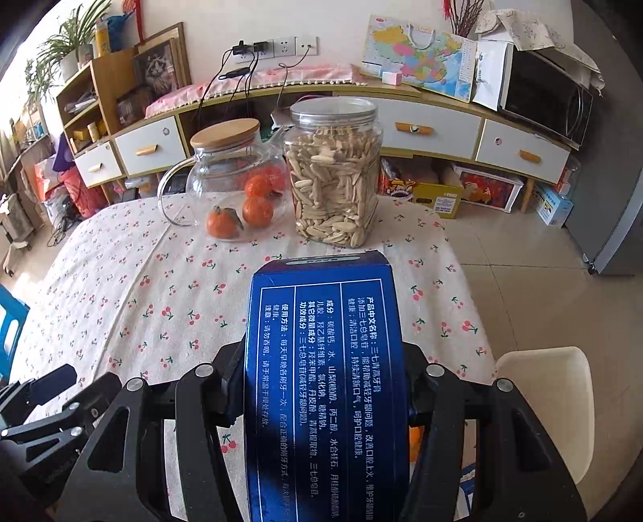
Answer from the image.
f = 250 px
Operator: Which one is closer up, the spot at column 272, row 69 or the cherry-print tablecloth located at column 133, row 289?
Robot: cherry-print tablecloth located at column 133, row 289
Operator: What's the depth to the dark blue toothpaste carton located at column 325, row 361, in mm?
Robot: 83
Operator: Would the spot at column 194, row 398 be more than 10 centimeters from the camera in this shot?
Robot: no
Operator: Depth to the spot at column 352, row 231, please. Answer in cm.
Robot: 26.4
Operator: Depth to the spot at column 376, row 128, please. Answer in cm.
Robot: 21.4
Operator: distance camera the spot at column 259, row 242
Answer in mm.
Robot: 292
